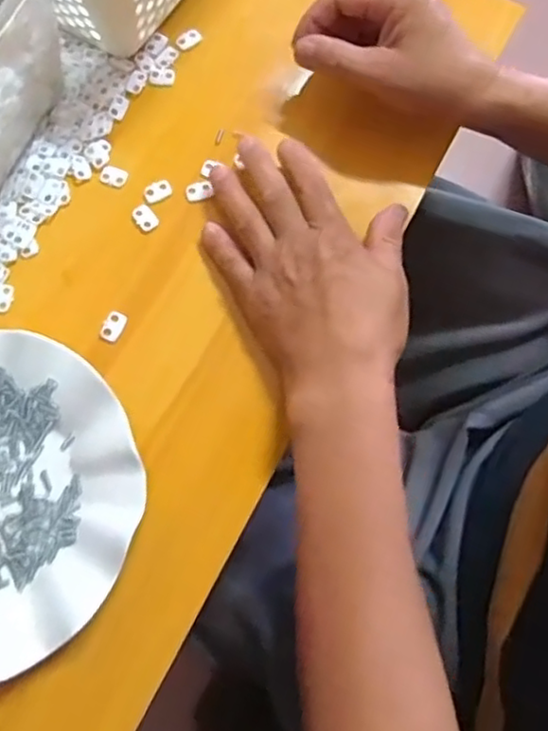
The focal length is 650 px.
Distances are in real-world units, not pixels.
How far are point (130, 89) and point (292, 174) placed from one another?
0.468 ft

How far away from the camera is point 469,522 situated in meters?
0.481

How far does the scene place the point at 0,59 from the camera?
14.59 inches

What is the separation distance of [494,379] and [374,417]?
7.33 inches

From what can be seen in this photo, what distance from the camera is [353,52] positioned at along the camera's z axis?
1.285ft

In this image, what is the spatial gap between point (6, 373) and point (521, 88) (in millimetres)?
365

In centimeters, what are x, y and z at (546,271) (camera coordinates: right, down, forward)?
(20.6, -7.6, 50.8)

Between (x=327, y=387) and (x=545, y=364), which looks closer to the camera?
(x=327, y=387)

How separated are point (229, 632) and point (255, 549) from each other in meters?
0.060

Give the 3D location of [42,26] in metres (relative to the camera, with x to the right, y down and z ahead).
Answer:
(-0.149, -0.215, 0.370)

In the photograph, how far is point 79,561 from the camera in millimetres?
389

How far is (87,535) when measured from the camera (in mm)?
391

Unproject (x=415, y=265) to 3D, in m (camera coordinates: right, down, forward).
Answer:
(0.110, -0.082, 0.518)

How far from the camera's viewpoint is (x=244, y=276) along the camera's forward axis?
0.409m

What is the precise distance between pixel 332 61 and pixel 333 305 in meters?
0.162

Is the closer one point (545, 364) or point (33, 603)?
point (33, 603)

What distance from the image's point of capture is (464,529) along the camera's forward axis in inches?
18.94

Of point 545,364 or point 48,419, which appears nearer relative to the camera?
point 48,419

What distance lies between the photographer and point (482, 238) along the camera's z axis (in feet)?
1.703

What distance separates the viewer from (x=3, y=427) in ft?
1.321

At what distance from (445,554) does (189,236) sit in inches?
10.81
